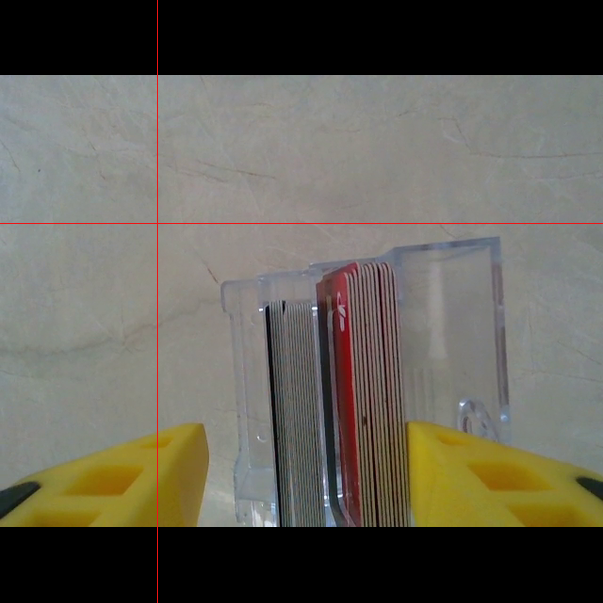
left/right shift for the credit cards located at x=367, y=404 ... 0.6 inches right
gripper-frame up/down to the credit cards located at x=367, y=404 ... 0.3 inches up
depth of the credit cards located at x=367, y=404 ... 3.6 inches
